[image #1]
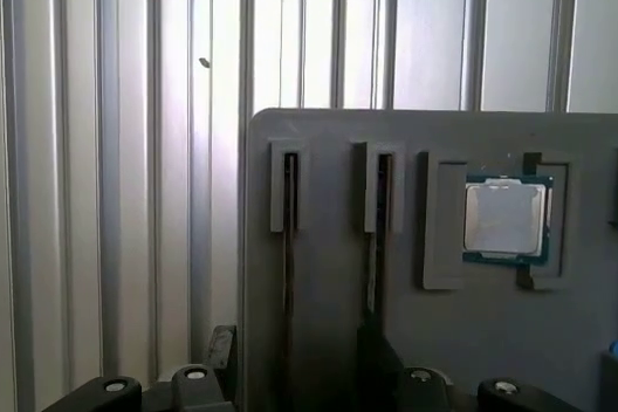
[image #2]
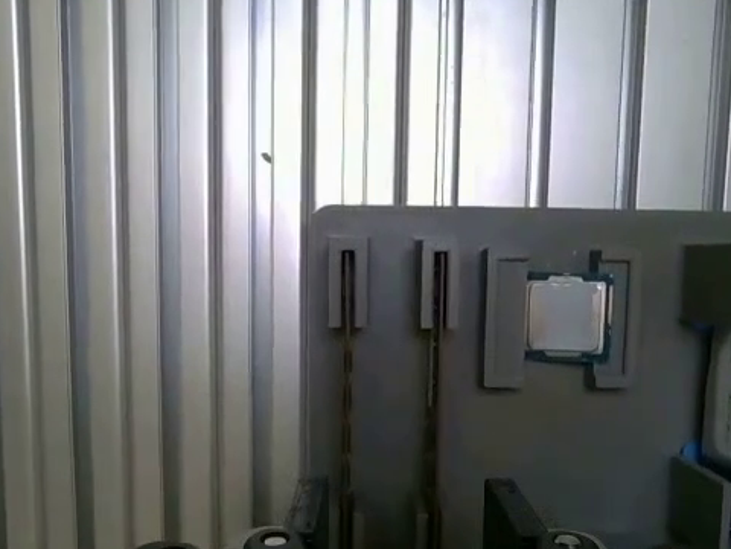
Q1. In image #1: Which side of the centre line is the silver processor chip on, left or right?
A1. right

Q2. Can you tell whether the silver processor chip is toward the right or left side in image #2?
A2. right

